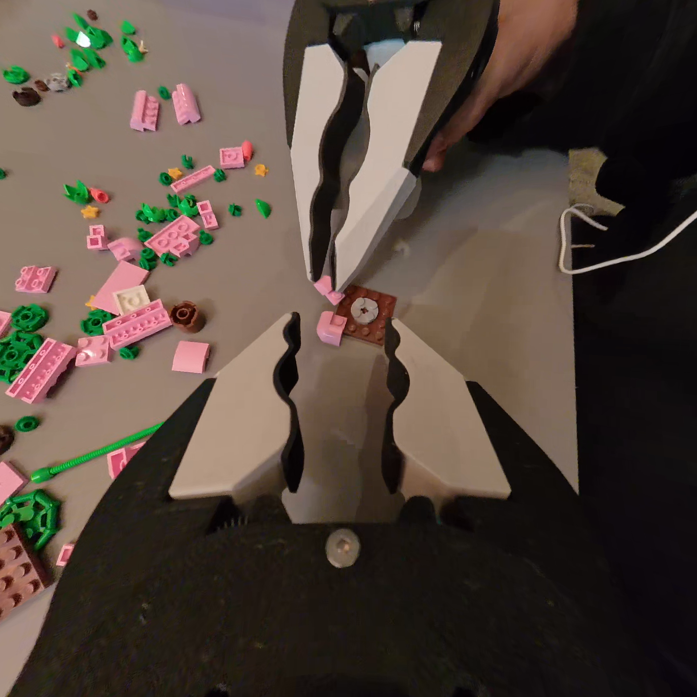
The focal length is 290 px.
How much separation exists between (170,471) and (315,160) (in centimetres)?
14.0

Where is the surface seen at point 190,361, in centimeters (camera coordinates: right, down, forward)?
(-8.5, 0.7, 15.8)

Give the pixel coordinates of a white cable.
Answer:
(614, 261)

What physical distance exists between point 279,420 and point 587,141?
28.4 cm

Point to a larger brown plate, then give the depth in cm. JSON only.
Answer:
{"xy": [19, 565], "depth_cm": 12.3}

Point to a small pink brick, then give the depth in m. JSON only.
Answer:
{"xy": [327, 289], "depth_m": 0.165}

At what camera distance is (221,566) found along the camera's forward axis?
4.8 centimetres

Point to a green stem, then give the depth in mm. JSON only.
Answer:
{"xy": [94, 452], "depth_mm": 143}

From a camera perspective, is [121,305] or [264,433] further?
[121,305]

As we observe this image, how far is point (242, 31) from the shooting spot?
0.270m

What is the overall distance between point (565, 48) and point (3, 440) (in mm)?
351

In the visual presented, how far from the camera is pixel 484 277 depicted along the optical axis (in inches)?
7.50

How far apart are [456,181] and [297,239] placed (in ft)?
0.420

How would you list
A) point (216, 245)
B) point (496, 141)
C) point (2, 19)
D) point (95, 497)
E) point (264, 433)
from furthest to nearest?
point (2, 19) > point (496, 141) > point (216, 245) > point (95, 497) > point (264, 433)

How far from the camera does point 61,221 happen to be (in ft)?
0.627

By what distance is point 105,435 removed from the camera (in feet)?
0.487

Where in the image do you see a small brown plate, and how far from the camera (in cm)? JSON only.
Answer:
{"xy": [373, 320], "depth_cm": 17.4}

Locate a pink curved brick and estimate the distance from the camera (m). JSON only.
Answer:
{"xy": [330, 330], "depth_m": 0.165}

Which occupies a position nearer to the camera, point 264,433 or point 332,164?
point 264,433

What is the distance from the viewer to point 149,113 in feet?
0.722

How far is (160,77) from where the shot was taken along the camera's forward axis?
24.3cm

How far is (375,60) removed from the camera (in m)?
0.135

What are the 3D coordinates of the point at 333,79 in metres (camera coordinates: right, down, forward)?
(-0.007, -0.118, 0.128)
